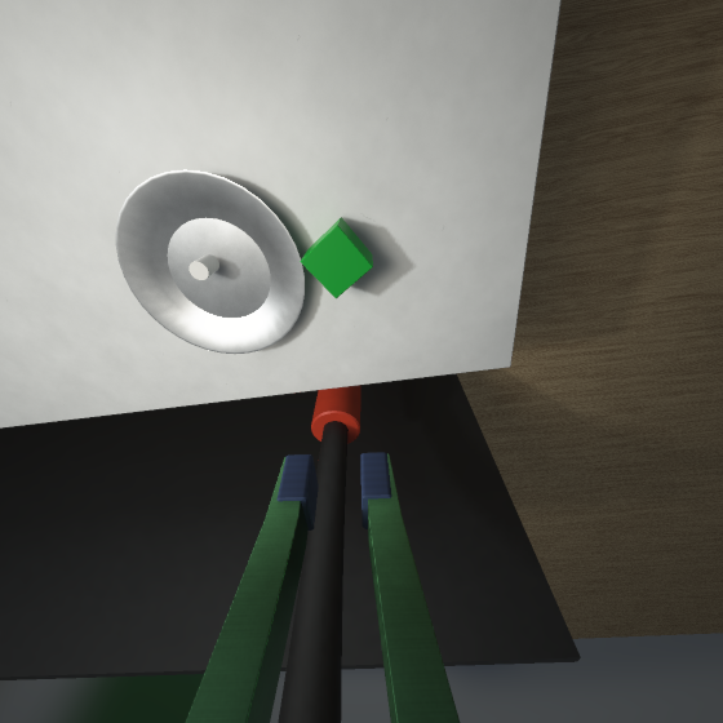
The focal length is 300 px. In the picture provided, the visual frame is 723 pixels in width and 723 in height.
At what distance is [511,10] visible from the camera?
0.278m

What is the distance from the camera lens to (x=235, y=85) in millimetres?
308

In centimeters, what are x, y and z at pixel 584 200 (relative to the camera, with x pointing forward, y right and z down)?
(96.6, 71.3, -51.5)

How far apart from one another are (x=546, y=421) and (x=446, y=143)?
5.006ft

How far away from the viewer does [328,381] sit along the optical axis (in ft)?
1.690

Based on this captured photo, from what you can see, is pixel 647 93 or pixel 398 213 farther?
pixel 647 93

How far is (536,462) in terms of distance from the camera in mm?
1670

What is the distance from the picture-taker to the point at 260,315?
1.448 ft

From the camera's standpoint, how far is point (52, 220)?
0.379 meters

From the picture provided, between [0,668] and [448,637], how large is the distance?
74.0 centimetres

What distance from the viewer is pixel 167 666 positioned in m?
0.471

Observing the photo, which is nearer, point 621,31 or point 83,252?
point 83,252

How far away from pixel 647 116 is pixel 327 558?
1.341 meters

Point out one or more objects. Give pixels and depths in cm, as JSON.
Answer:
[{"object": "cylinder", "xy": [204, 266], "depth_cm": 37.1}, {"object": "block", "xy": [338, 258], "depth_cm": 34.4}, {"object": "plate", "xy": [221, 230], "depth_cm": 38.0}]

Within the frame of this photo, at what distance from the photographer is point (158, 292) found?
1.367ft

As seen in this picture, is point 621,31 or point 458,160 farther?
point 621,31

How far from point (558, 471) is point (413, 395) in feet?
4.448

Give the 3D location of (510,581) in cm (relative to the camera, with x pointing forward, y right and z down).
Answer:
(49.3, 24.3, 35.9)
